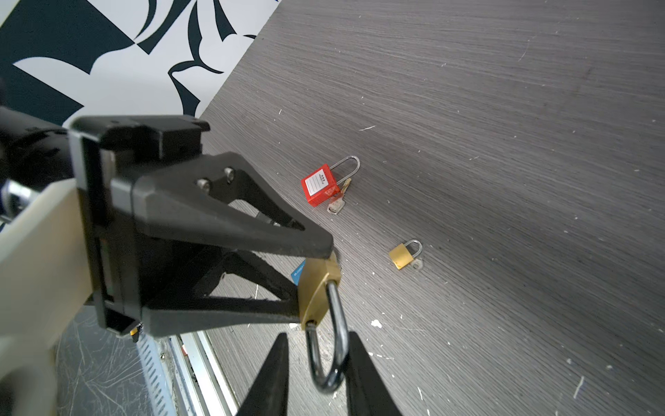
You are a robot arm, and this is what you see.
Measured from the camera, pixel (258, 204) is 13.1 centimetres away.
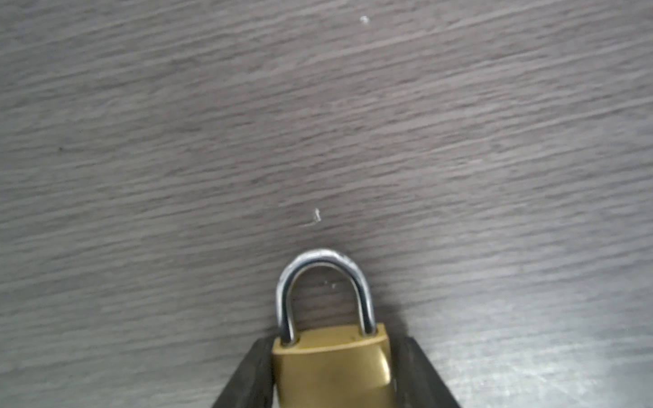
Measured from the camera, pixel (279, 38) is 8.8 centimetres away.
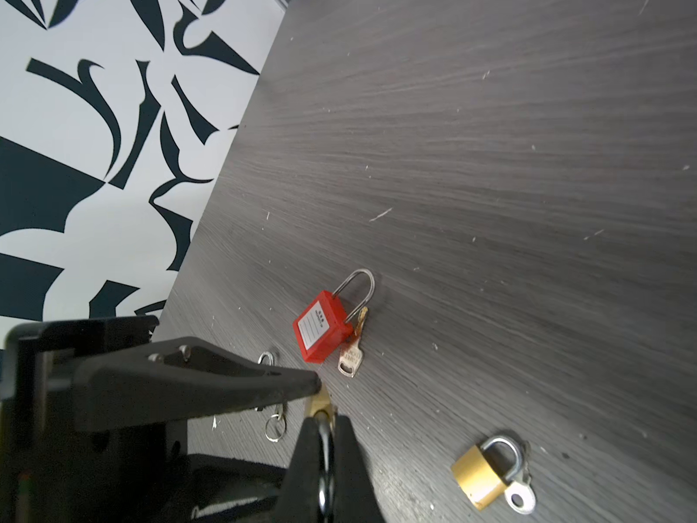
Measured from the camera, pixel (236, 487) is 12.8 centimetres away.
